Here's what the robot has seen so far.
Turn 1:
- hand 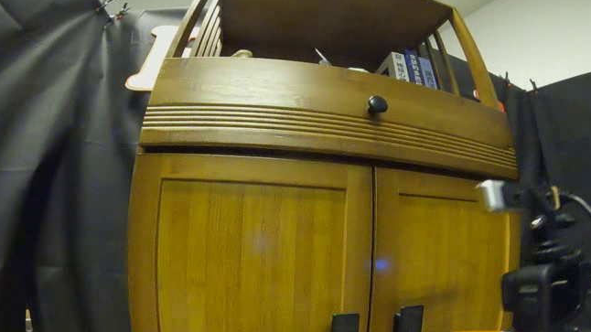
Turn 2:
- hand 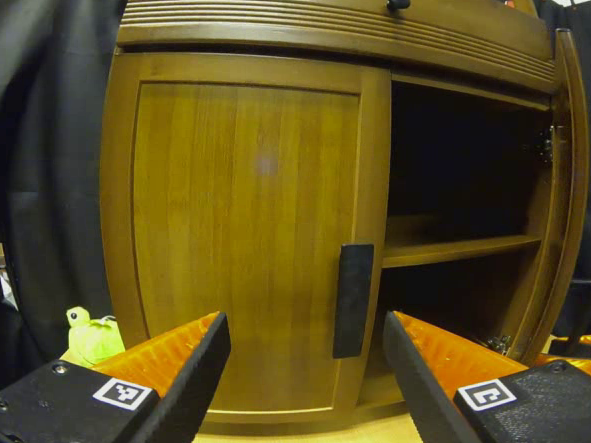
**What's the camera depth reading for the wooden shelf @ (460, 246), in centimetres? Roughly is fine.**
About 36 centimetres

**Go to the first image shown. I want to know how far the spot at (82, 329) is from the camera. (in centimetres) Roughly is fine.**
About 42 centimetres

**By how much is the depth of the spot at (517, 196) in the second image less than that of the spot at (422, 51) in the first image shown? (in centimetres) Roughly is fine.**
43 centimetres

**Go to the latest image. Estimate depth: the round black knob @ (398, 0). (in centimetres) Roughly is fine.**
About 24 centimetres

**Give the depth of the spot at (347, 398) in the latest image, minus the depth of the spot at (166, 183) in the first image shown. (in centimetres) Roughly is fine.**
5 centimetres

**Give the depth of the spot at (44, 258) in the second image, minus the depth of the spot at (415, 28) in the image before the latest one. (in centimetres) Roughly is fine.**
-26 centimetres

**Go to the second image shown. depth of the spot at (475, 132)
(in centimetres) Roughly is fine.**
About 52 centimetres

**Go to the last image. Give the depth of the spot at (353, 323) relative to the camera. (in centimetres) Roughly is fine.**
About 28 centimetres

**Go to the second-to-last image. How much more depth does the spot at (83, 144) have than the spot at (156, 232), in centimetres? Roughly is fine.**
About 32 centimetres

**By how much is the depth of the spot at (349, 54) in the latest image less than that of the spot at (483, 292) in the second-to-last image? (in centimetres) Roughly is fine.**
6 centimetres

